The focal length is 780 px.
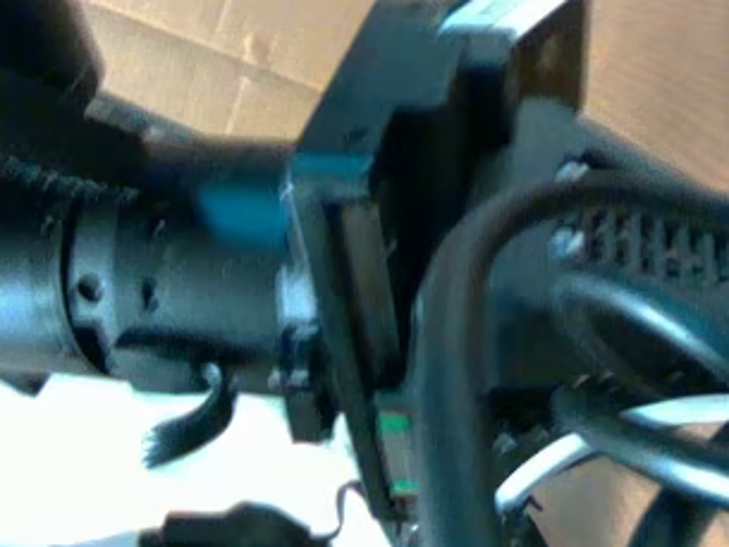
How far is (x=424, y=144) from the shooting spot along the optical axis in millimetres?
130

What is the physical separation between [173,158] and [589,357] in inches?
3.55

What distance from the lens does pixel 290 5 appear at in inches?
30.37

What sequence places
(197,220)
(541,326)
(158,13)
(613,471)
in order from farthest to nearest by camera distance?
(158,13)
(613,471)
(197,220)
(541,326)

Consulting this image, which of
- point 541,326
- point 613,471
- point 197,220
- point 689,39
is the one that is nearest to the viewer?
point 541,326

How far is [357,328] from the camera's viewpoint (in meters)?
0.130

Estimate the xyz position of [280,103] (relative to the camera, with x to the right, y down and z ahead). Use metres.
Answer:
(-0.082, -0.171, 0.806)

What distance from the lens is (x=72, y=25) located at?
5.96 inches

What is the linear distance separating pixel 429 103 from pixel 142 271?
0.064 m

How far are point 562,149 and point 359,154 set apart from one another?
5.3 cm

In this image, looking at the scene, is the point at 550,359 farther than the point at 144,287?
No

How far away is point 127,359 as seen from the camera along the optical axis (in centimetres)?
15.8

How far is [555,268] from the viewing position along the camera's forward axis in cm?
13.0

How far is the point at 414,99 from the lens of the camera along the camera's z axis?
12.8cm

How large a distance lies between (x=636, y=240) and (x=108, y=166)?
0.101 m

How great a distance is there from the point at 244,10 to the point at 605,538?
61.7 cm

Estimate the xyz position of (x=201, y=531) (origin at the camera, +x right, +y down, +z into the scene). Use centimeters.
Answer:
(-6.8, 11.0, 33.6)

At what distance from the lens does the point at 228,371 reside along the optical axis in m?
0.156

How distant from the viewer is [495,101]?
143 millimetres

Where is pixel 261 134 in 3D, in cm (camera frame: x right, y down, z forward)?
(-10.2, -14.1, 81.5)

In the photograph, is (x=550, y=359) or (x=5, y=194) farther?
(x=5, y=194)

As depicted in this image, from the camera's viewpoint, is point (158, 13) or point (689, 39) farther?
point (158, 13)

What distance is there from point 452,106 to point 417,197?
0.017 metres
